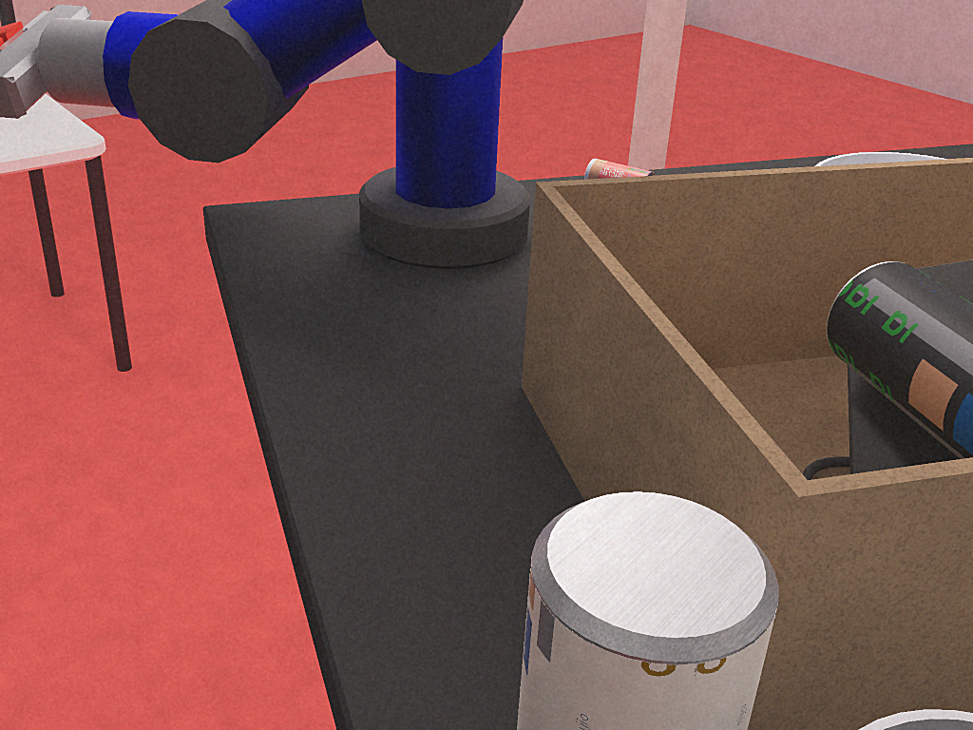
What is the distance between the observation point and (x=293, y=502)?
49.0cm

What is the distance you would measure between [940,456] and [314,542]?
11.03 inches

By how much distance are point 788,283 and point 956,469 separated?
276 mm

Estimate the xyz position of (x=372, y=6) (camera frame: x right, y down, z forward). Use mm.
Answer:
(-69, -217, 639)

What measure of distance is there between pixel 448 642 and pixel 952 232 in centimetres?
38.4

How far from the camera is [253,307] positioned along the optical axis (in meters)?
0.65

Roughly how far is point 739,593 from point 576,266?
0.769 feet

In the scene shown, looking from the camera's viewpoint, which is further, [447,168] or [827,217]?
[447,168]

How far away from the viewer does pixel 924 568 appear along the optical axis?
344 millimetres

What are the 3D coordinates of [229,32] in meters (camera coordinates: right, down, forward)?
(-0.158, -0.205, 0.651)

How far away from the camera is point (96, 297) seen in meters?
2.31

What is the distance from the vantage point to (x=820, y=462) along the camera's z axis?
1.715ft

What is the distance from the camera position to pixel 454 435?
543mm

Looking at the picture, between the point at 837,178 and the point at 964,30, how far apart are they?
3838 mm

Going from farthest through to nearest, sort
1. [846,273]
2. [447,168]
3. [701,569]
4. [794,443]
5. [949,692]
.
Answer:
1. [447,168]
2. [846,273]
3. [794,443]
4. [949,692]
5. [701,569]

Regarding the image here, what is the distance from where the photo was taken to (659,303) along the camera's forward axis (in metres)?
0.57

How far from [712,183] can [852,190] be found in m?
0.09

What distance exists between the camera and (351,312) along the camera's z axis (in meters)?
0.65

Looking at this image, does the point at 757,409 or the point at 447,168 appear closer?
the point at 757,409

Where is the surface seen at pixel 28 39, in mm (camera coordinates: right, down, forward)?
(-315, -224, 726)

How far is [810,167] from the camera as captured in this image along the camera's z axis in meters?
0.56

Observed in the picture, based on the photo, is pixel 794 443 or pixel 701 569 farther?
pixel 794 443

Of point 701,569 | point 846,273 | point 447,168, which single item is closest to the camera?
point 701,569
